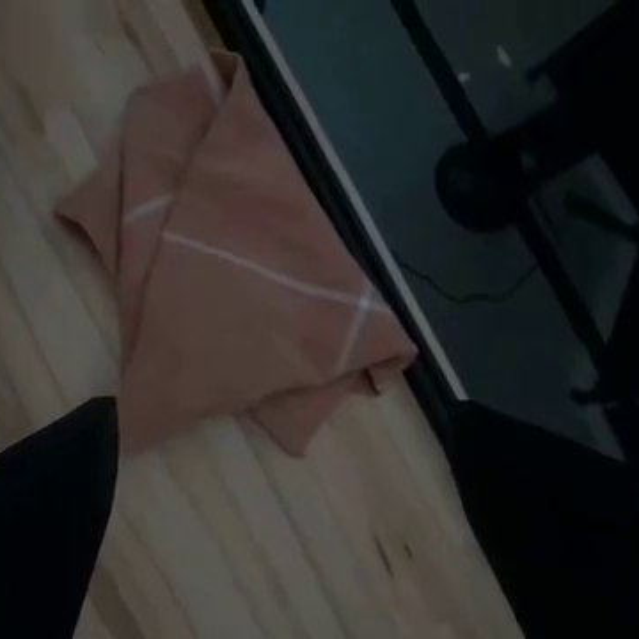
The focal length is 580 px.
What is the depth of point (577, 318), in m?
1.546
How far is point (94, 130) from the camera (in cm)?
41.0
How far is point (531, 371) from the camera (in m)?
1.480
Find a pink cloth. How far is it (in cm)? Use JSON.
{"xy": [233, 267], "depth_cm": 39.7}
